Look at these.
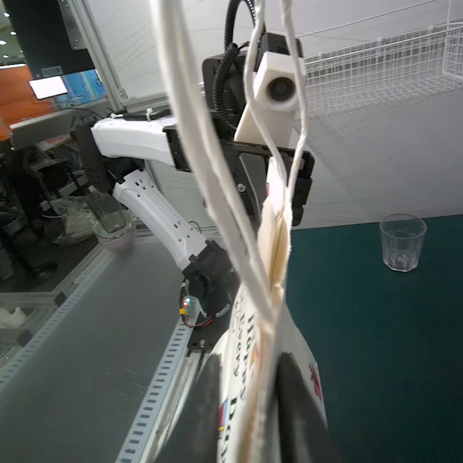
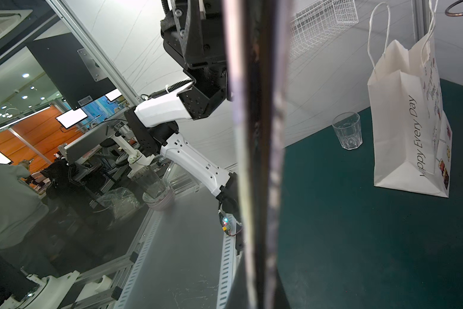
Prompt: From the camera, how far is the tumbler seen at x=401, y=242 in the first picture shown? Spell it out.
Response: fifty-five centimetres

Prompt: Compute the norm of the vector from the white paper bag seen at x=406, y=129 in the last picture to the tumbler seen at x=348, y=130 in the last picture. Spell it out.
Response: twenty-two centimetres

